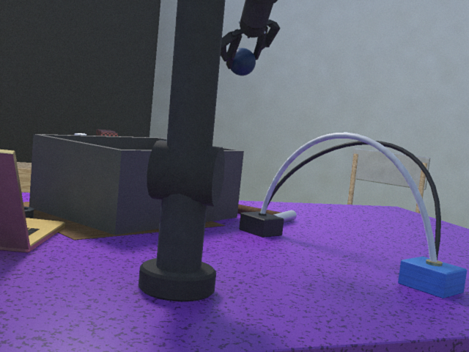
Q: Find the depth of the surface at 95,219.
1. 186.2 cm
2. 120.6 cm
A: 2.
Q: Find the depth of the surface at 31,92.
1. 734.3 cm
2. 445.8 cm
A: 2.
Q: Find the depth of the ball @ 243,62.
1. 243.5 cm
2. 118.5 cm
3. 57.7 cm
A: 2.
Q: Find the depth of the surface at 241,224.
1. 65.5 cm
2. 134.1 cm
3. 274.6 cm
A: 2.
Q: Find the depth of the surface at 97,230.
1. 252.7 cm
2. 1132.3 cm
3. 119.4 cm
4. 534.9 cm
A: 3.
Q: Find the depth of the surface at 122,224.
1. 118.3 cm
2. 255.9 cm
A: 1.
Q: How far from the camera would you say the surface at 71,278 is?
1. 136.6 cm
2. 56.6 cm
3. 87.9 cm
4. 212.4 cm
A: 3.
